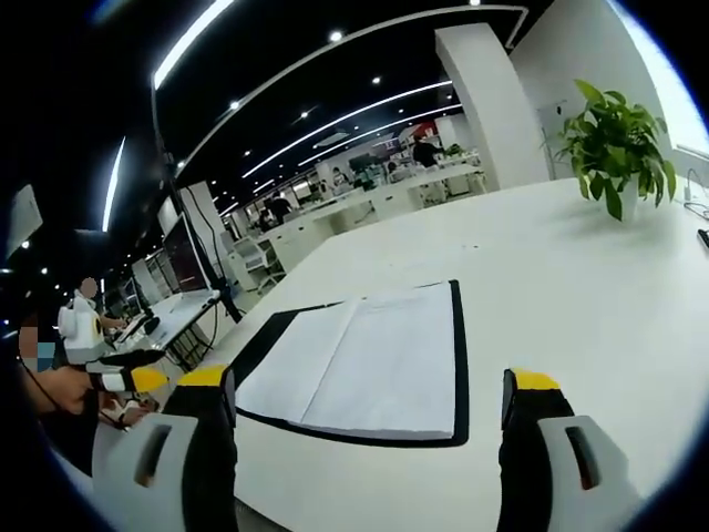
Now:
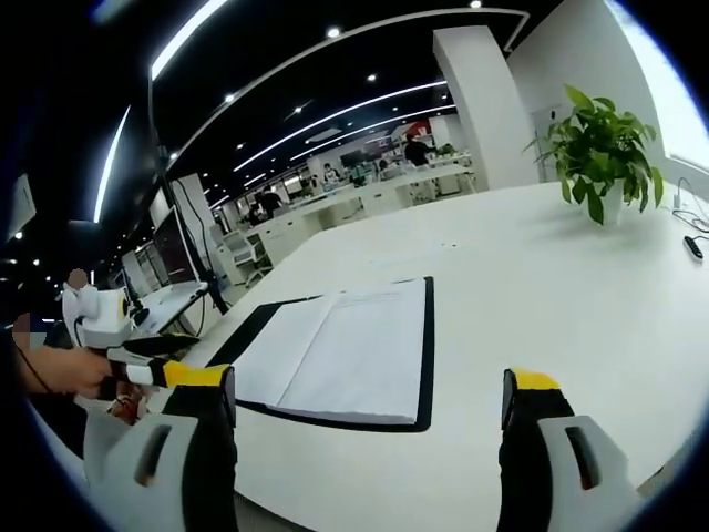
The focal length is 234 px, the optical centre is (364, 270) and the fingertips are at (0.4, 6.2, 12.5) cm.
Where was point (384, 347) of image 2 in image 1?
[414, 357]
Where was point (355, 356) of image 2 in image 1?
[383, 367]
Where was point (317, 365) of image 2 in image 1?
[342, 377]
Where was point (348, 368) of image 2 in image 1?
[377, 380]
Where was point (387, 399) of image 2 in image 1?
[422, 414]
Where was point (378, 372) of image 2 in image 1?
[410, 385]
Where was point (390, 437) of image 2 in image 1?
[425, 452]
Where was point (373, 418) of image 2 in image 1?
[408, 434]
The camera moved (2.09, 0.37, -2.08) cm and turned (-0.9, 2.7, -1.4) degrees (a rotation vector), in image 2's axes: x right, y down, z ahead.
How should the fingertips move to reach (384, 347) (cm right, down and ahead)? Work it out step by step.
Match in image 1: (414, 357)
Lens distortion: too large to triangulate
Depth by eye ≈ 31.9 cm
Right of the camera ≈ 3.0 cm
Down from the camera ≈ 10.9 cm
Offset = (right, down, depth) - fingertips = (3.0, 10.9, 31.9) - (0.4, 6.2, 12.5) = (2.6, 4.7, 19.4) cm
Would closing now pinch that exact spot? no
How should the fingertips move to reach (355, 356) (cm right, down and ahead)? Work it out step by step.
Match in image 1: (383, 367)
Lens distortion: too large to triangulate
Depth by eye ≈ 32.1 cm
Right of the camera ≈ -1.3 cm
Down from the camera ≈ 12.3 cm
Offset = (right, down, depth) - fingertips = (-1.3, 12.3, 32.1) - (0.4, 6.2, 12.5) = (-1.7, 6.1, 19.6) cm
Would closing now pinch that exact spot? no
